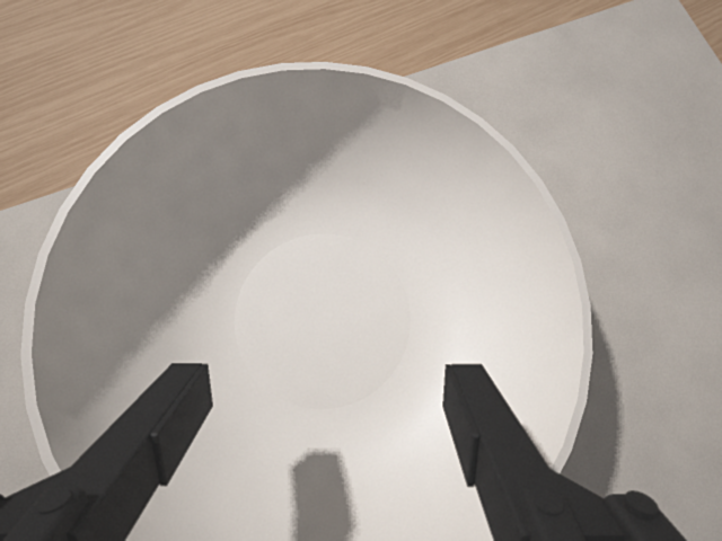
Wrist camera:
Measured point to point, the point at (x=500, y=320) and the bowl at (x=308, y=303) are 7.8 centimetres apart.
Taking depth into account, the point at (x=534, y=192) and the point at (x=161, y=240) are 14.2 centimetres apart.
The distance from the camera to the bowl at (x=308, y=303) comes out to 17.0 centimetres.
